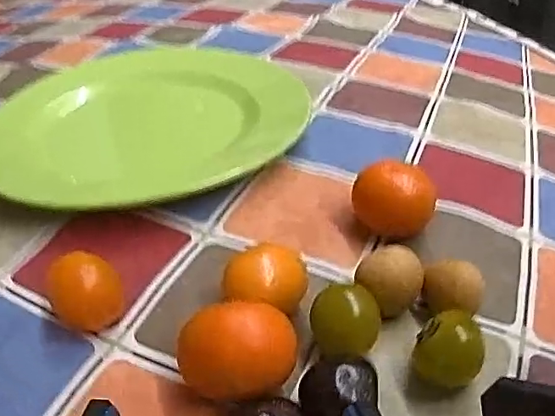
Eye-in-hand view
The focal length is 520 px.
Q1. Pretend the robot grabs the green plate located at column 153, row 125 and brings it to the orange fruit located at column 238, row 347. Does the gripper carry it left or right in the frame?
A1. right

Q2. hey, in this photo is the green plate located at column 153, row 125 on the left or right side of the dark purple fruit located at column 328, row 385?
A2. left

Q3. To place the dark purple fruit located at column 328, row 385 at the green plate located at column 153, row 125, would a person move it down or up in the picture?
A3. up

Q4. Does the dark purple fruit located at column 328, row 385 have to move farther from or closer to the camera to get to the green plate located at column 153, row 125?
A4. farther

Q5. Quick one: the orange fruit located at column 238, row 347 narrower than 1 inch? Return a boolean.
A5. false

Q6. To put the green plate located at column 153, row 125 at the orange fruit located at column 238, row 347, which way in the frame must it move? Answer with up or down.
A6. down

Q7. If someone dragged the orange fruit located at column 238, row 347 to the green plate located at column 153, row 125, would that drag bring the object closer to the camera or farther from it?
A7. farther

